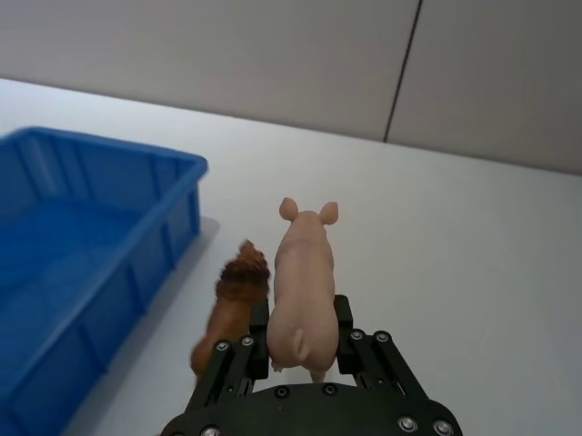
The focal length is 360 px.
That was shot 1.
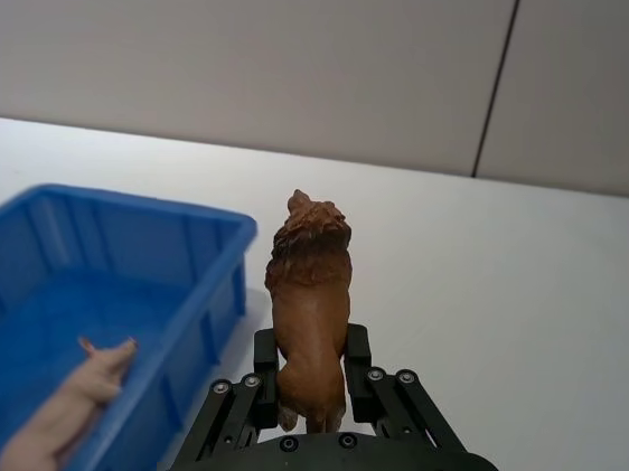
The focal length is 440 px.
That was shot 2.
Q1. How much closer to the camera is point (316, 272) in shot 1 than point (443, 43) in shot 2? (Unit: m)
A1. 0.287 meters

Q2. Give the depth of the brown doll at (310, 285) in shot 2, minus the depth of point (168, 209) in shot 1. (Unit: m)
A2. -0.089 meters

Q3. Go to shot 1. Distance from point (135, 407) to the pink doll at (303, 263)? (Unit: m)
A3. 0.143 meters

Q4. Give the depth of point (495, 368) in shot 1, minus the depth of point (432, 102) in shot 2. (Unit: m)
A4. -0.231 meters

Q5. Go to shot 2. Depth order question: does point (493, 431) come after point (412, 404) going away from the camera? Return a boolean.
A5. True

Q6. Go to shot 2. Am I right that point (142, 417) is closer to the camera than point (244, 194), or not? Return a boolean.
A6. True

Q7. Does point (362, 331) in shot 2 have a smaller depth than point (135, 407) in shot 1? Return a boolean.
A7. True

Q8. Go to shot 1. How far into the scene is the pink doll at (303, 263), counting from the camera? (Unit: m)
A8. 0.164 meters

